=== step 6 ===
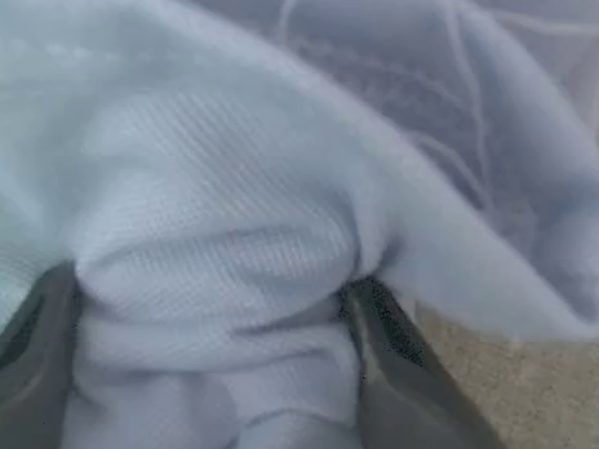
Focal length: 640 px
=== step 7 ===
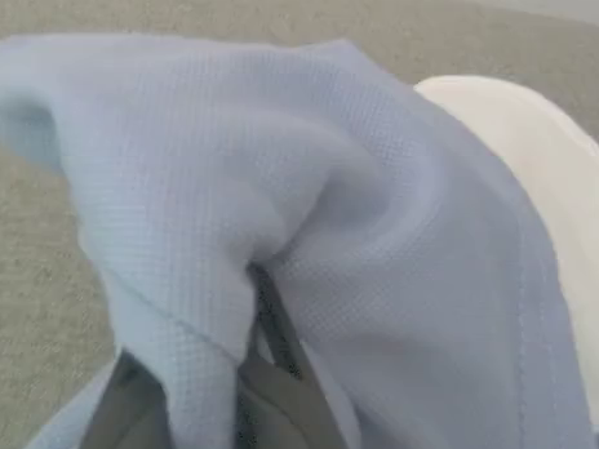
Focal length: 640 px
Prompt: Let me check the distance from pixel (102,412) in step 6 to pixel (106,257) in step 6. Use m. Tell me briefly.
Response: Estimated: 0.022 meters.

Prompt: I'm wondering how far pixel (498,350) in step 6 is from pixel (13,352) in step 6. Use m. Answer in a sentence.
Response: That's roughly 0.086 meters.

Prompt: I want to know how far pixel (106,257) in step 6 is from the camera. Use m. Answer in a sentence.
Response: The camera is 0.091 meters from pixel (106,257) in step 6.

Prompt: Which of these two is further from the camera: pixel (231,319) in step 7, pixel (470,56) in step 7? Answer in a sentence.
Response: Pixel (470,56) in step 7 lies farther out.

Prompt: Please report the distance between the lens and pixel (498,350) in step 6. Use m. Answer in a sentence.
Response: It's 0.124 meters away.

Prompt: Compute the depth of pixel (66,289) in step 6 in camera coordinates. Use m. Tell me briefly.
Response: 0.090 meters from the camera.

